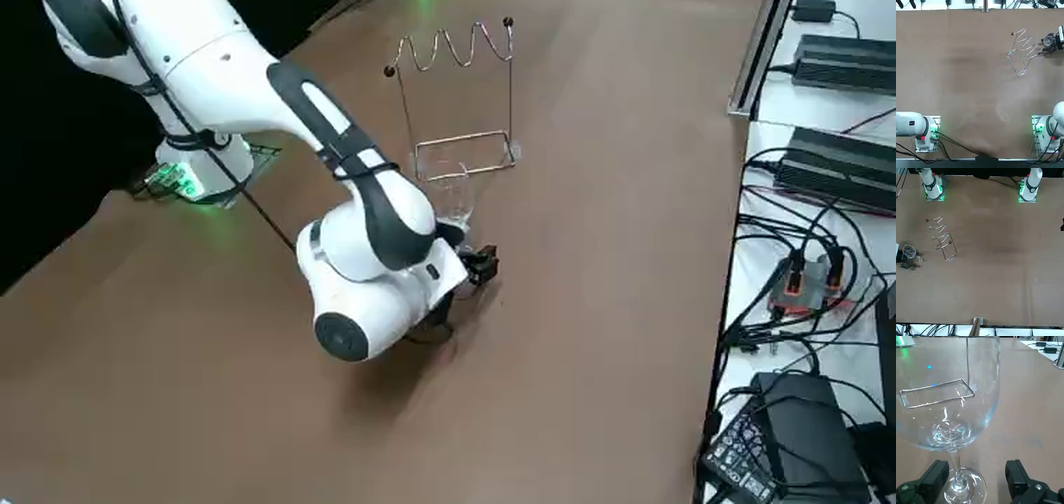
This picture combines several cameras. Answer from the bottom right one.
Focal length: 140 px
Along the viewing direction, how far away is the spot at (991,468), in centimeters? 20 cm
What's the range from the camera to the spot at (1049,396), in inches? 16 in
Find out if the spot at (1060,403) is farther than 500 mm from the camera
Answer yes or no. No
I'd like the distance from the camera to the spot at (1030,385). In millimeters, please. 459 mm
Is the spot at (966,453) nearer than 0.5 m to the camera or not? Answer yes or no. Yes
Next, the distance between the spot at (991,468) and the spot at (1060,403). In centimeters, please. 28 cm
